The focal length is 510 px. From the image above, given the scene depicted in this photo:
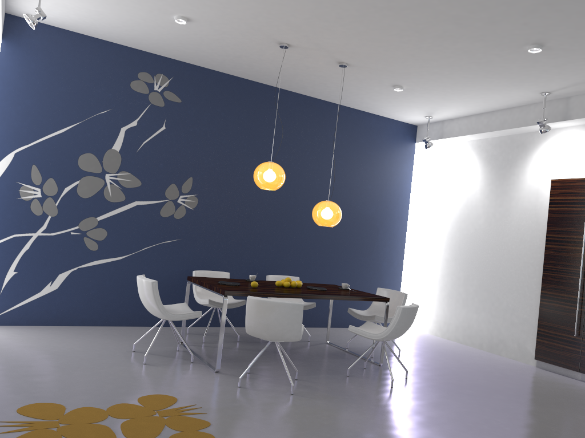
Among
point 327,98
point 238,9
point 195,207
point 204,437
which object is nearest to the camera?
point 204,437

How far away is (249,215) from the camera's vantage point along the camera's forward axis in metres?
7.22

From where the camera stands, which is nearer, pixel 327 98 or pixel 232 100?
pixel 232 100

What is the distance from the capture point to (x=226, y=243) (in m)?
7.05

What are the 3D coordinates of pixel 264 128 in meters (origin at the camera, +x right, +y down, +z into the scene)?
(-0.40, -1.30, 7.30)

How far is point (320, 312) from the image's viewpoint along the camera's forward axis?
309 inches

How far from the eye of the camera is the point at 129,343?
556cm

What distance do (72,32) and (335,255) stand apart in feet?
15.5

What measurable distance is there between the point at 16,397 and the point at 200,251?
341 cm

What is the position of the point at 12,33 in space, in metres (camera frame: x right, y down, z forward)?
(-3.15, -2.09, 5.70)

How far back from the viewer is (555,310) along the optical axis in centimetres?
651

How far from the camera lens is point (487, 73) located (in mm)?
5886

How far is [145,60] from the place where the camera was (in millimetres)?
6434

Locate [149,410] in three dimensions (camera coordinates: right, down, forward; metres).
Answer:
(-1.03, 1.39, 3.66)

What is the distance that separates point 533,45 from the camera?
4.98 m

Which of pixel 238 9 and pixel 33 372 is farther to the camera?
pixel 238 9

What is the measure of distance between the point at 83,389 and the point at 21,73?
3.78m

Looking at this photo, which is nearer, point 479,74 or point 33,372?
point 33,372

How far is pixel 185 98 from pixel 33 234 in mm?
2516

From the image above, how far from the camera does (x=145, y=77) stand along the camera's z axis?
644 cm

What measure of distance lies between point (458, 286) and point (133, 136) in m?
5.32

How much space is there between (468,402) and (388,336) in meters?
0.93

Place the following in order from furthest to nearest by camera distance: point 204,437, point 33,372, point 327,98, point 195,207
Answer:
point 327,98
point 195,207
point 33,372
point 204,437
